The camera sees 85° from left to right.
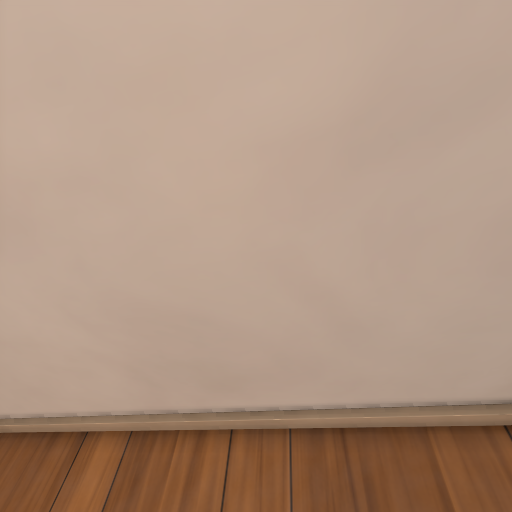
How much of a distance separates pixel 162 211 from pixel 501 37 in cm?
28.8

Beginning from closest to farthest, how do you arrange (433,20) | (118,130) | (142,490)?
(433,20) < (118,130) < (142,490)

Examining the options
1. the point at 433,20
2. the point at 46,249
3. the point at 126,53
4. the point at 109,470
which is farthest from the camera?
the point at 109,470

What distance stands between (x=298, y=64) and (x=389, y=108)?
0.246 ft

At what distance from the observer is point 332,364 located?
445 millimetres

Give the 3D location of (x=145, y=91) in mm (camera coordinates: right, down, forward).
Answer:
(-84, -126, 212)

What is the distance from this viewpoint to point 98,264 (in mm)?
338

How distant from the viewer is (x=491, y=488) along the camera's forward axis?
445 millimetres

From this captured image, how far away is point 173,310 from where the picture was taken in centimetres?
38.6

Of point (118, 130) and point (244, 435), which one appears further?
point (244, 435)

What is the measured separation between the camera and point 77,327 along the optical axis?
1.418 feet

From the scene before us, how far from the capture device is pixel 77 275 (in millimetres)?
354

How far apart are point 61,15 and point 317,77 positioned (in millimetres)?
178

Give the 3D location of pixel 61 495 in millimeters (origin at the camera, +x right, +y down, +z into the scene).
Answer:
(-427, 526, 610)

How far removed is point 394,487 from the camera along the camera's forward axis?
1.563ft

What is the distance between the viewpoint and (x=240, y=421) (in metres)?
0.583

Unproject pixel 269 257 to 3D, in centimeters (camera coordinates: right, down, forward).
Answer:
(1.5, 0.2, 31.0)

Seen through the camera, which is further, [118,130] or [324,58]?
[118,130]

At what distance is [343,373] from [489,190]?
0.339 m

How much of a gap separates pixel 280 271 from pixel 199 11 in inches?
9.29

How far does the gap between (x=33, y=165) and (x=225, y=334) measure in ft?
0.989

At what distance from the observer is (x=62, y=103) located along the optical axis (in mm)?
222
